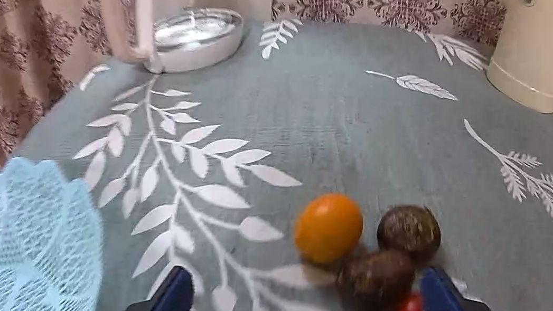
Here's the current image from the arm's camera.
measured depth of the smooth yellow-orange fruit at column 329, row 227 (cm) = 18.3
the smooth yellow-orange fruit at column 329, row 227 width (cm) = 4.4
